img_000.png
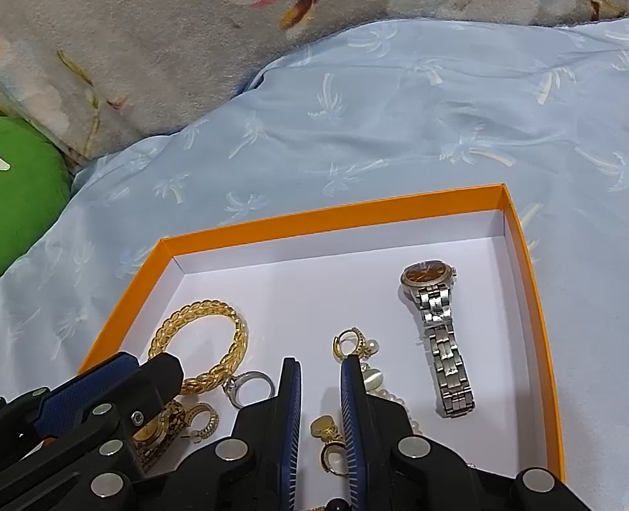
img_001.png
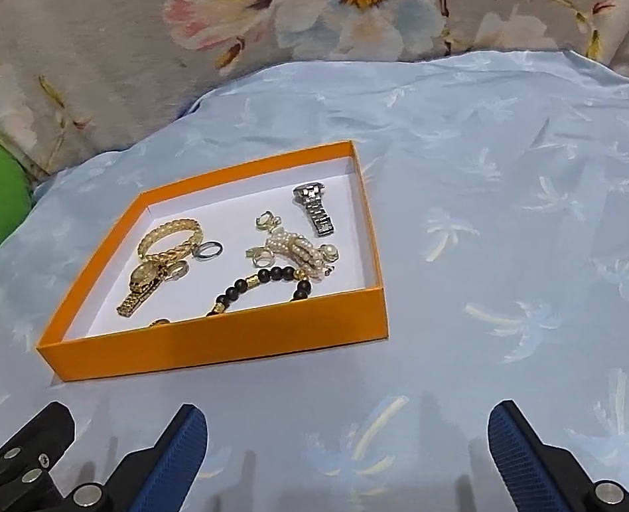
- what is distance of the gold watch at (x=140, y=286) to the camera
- The camera sees the gold watch at (x=140, y=286) at a depth of 27.2cm.
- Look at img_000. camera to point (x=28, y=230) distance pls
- The camera's distance to point (x=28, y=230) comes out to 45.5cm.
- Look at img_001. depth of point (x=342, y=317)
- The range from the camera to point (x=342, y=317) is 18.4cm.
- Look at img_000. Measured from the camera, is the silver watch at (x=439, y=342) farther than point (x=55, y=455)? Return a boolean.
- True
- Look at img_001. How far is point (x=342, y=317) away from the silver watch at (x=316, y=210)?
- The segment joining point (x=342, y=317) and the silver watch at (x=316, y=210) has a length of 13.2cm.
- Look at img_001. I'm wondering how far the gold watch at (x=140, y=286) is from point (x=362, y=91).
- The vector from point (x=362, y=91) to the gold watch at (x=140, y=286) has a length of 33.1cm.
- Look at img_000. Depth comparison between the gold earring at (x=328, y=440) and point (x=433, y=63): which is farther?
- Between the gold earring at (x=328, y=440) and point (x=433, y=63), the more distant from the lens is point (x=433, y=63).
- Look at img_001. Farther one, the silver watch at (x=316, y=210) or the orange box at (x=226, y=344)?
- Of the silver watch at (x=316, y=210) and the orange box at (x=226, y=344), the camera is farther from the silver watch.
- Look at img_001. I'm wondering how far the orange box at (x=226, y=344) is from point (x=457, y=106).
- The distance from point (x=457, y=106) to the orange box at (x=226, y=344) is 35.3cm.
